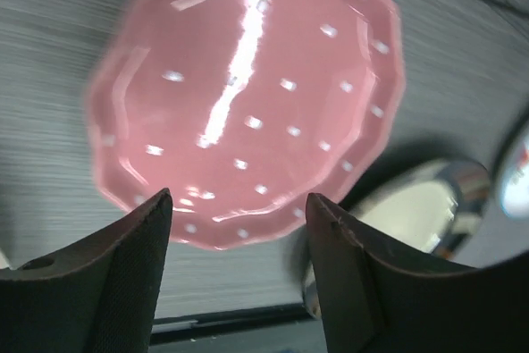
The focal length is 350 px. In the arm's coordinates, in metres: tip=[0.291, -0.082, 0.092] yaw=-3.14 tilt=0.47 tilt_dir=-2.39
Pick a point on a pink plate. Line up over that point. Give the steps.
Pink plate: at (247, 86)
Where the gripper would land: (198, 120)
Offset right in the image: about 0.030 m
Offset up in the image: about 0.017 m
Image right, in the arm's axes = (cos(yaw), sin(yaw)) = (cos(-3.14), sin(-3.14)) = (-1.000, -0.002)
Image up, in the arm's axes = (-sin(yaw), cos(yaw)) = (0.002, -1.000)
Move = offset right * image right + offset up * image up = 0.030 * (-1.000, -0.002) + 0.017 * (0.002, -1.000) = (-0.030, -0.017) m
New position = tip + move = (0.291, -0.082) + (-0.030, -0.017) = (0.261, -0.099) m
Length of the move = sqrt((-0.030)^2 + (-0.017)^2) = 0.034 m
Lined up before moving (within 0.02 m)? 0.034 >= 0.02, so no
